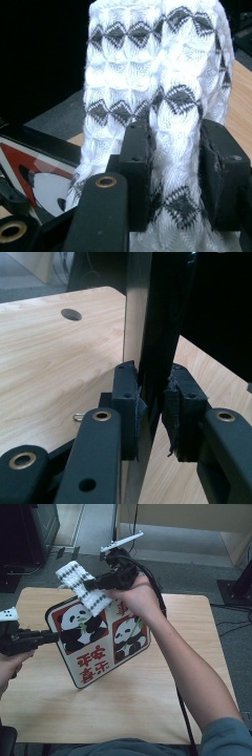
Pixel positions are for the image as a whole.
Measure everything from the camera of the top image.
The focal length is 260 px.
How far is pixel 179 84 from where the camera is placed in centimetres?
8.9

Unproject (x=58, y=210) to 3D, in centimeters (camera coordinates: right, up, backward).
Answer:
(-4.5, -5.7, -17.7)

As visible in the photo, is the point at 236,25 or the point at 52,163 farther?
the point at 236,25

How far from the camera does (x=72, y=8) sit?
1.098 metres

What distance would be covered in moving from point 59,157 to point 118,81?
0.065m

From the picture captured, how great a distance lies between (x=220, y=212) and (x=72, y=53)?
124.8 centimetres

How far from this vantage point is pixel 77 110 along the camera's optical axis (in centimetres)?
136.0

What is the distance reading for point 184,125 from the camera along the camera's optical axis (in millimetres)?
87

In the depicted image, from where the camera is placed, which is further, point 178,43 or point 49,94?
point 49,94

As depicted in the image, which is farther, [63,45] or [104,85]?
[63,45]

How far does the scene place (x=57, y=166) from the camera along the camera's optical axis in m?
0.152

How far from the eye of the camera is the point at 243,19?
5.168 feet

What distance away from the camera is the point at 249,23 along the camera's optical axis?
5.091 feet

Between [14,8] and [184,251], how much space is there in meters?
1.139

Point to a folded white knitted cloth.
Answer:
(157, 76)

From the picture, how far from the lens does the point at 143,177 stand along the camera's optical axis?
7.3cm

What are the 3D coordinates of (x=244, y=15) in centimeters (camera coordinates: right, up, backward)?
(76.2, 71.1, -157.6)
